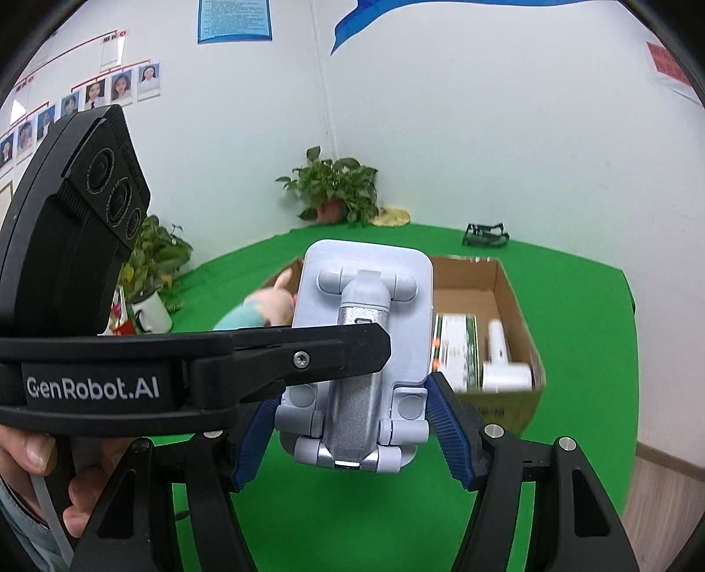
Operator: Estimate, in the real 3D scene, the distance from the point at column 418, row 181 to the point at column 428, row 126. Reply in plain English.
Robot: I'd say 25.5 cm.
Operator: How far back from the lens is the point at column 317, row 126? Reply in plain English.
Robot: It's roughly 117.7 cm from the lens.
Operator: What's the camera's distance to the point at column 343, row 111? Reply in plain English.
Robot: Its depth is about 112.0 cm.
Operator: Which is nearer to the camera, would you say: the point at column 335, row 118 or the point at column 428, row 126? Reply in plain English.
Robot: Pretty sure it's the point at column 428, row 126.
